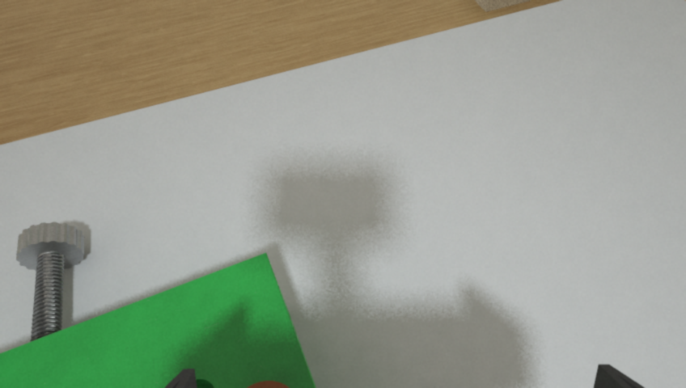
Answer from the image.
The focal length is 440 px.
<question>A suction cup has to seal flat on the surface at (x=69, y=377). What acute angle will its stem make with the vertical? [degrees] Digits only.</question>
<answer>0</answer>
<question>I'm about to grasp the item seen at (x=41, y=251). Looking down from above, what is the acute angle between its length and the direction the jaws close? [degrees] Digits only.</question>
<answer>72</answer>
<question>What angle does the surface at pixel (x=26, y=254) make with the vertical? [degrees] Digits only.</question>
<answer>0</answer>
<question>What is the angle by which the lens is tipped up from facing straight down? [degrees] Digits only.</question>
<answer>35</answer>
